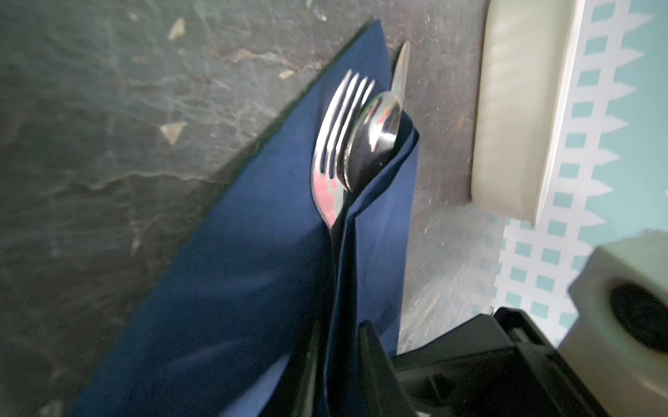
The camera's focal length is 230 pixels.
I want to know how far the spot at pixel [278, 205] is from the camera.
~0.085 m

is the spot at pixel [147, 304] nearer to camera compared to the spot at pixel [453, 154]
Yes

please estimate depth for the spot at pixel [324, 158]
~0.097 m

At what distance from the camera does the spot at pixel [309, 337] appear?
~0.081 m

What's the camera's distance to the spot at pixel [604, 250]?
~0.076 m

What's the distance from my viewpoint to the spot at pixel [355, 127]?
~0.100 m

